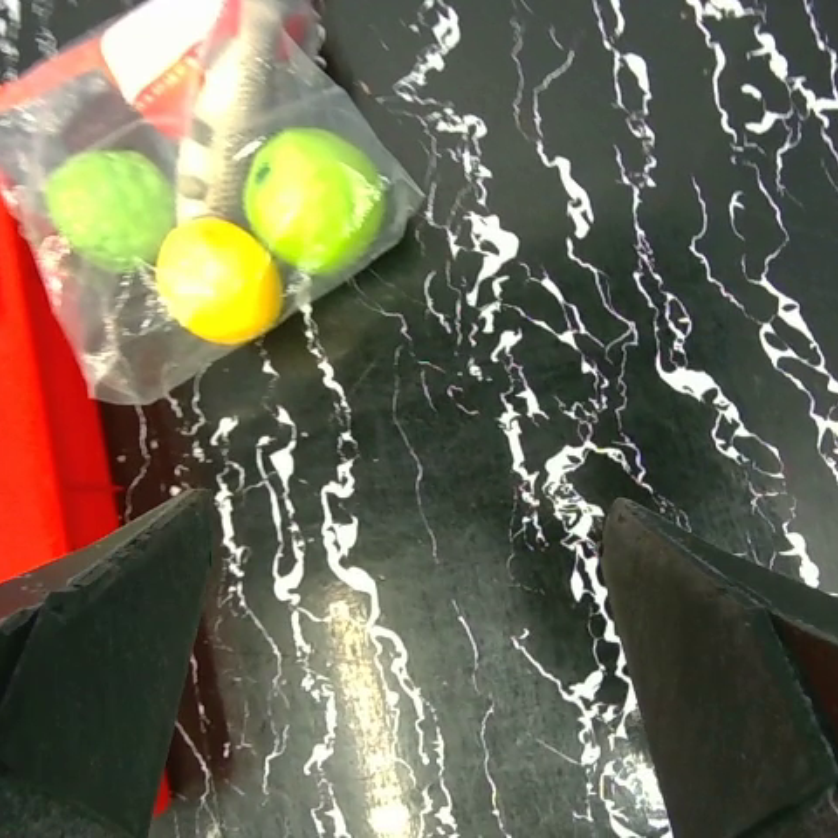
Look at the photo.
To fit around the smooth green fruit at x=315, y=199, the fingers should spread 7.7 cm.
